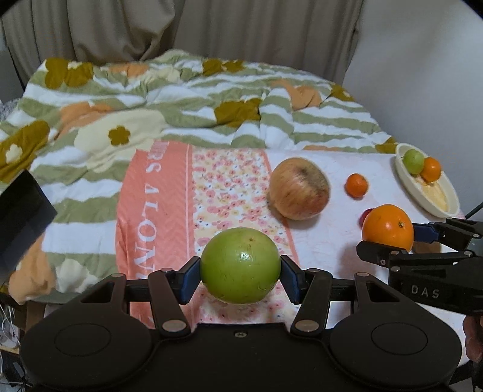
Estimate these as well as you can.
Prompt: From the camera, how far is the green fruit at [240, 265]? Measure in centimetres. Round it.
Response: Approximately 12 centimetres.

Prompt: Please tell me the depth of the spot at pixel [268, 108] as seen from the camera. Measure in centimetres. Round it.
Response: 69 centimetres or so.

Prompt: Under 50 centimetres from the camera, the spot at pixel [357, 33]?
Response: No

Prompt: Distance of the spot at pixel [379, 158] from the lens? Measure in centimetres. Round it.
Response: Roughly 40 centimetres from the viewpoint.

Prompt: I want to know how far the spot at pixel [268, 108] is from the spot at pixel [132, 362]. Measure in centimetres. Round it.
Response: ~76 centimetres

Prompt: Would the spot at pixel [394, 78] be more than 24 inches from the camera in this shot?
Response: Yes

